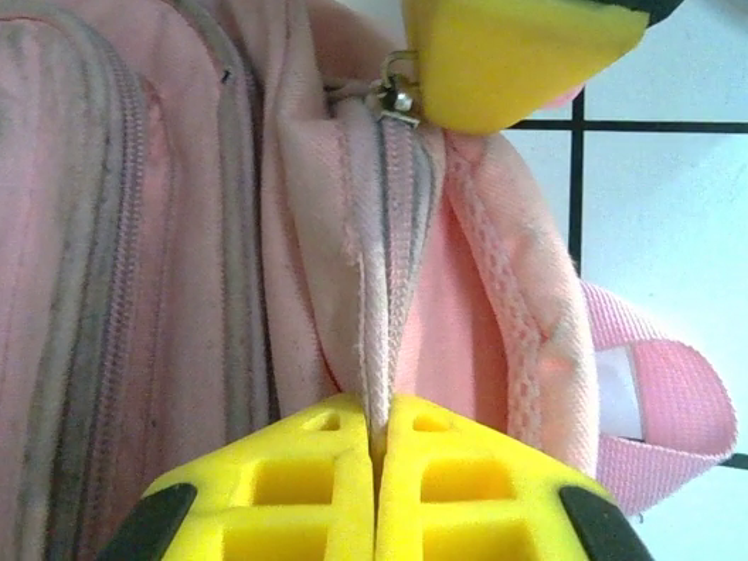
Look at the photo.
[INFO] axial distance tip to the pink fabric at [684, 404]: 5 cm
[INFO] the bag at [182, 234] from gripper fingertips: 6 cm
[INFO] left/right shift for the pink fabric at [684, 404]: right: 9 cm
